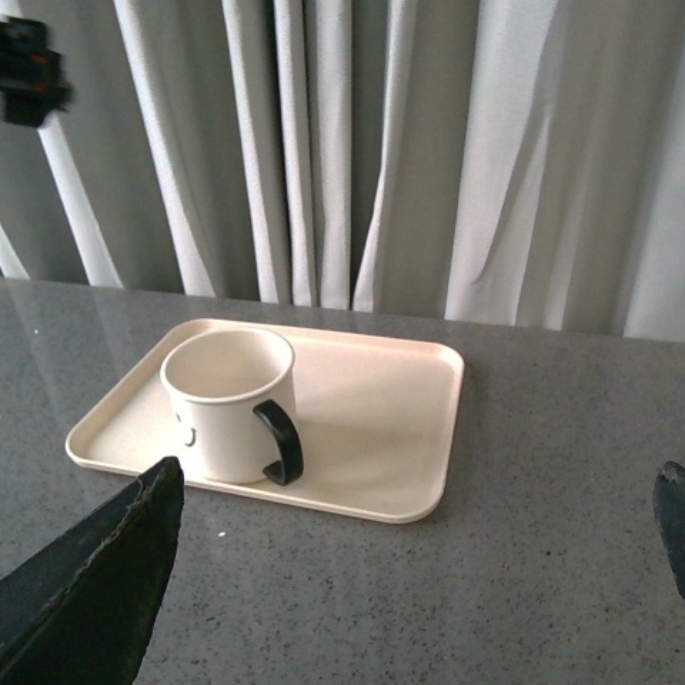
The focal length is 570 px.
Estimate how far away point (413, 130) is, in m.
0.542
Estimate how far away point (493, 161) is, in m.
0.512
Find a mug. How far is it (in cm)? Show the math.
Position in the image: (227, 378)
Edge pixels: (224, 330), (236, 482)
Apparent size = sqrt((236 - 224)**2 + (482 - 330)**2) = 152 px
Actual size ~ 11.9 cm
Depth = focal length * actual size / apparent size = 570 * 11.9 / 152 = 44.6 cm
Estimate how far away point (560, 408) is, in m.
0.508
